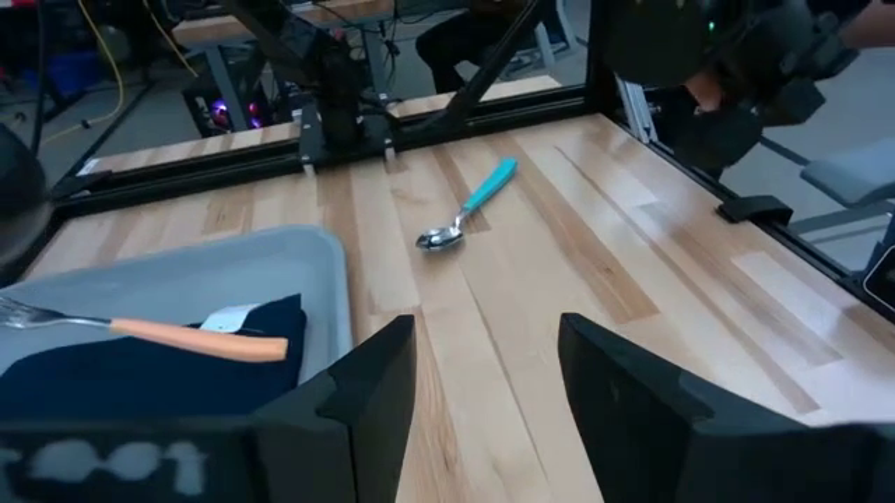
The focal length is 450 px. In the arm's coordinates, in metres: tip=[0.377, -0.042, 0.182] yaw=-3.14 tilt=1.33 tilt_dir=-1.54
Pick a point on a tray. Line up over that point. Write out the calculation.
Tray: at (172, 285)
Where the gripper would land: below the picture
Offset right in the picture ~ -0.298 m
Offset up in the picture ~ 0.260 m
Picture right, in the arm's axes = (cos(yaw), sin(yaw)) = (cos(-3.14), sin(-3.14)) = (-1.000, -0.002)
Picture up, in the arm's axes = (-sin(yaw), cos(yaw)) = (0.002, -1.000)
Move = offset right * picture right + offset up * picture up = -0.298 * (-1.000, -0.002) + 0.260 * (0.002, -1.000) = (0.299, -0.259) m
New position = tip + move = (0.377, -0.042) + (0.299, -0.259) = (0.676, -0.301) m
Distance to move = sqrt(0.299**2 + (-0.259)**2) = 0.396 m
Lined up before the move (within 0.02 m)? 0.396 >= 0.02, so no
